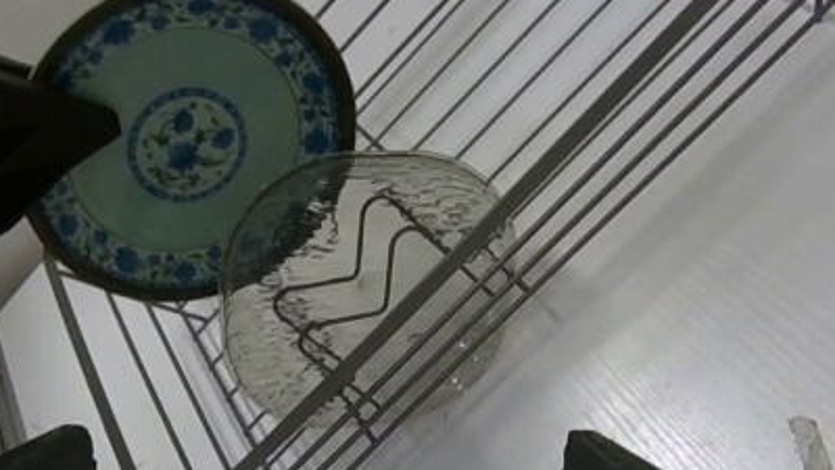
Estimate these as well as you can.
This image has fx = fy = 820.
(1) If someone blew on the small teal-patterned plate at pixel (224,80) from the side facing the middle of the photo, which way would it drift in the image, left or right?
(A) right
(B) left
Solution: B
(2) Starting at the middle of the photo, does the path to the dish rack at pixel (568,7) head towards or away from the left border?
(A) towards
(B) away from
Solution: B
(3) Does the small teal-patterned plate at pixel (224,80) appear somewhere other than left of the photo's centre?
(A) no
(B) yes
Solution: A
